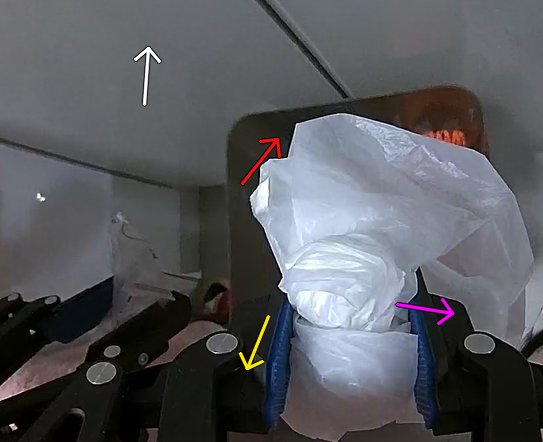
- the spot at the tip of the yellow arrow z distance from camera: 3.1 inches
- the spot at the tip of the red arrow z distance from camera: 11.8 inches
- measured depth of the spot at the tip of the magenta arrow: 3.4 inches
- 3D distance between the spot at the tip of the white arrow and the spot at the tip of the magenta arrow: 8.4 inches
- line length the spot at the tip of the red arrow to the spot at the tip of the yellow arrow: 9.4 inches
